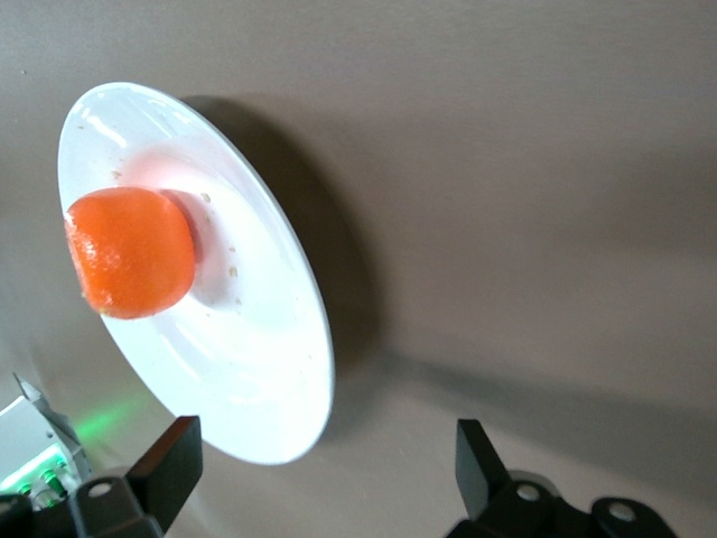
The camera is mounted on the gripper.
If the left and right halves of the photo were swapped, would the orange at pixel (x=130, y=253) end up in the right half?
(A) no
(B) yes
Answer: B
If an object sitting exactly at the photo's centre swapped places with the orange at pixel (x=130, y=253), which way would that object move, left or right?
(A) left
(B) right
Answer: A
